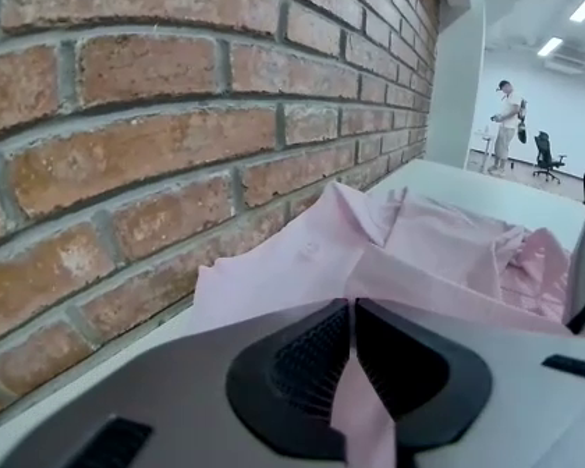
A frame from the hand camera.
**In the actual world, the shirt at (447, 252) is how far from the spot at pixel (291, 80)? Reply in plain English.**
Looks like 30.4 cm.

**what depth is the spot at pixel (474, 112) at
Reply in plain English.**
I'd estimate 57.2 cm.

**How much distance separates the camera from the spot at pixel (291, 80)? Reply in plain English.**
Roughly 19.8 cm from the viewpoint.

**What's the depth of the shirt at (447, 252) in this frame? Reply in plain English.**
24.1 cm, roughly.

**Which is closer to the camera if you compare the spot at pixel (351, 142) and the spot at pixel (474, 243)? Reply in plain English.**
The spot at pixel (474, 243), by the look of it.

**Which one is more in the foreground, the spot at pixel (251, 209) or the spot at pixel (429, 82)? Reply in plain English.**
It looks like the spot at pixel (251, 209) is nearer.

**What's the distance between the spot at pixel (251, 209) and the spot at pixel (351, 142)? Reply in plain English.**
Straight line: 21.4 cm.

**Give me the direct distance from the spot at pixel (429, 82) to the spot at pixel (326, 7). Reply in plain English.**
approx 67.5 cm

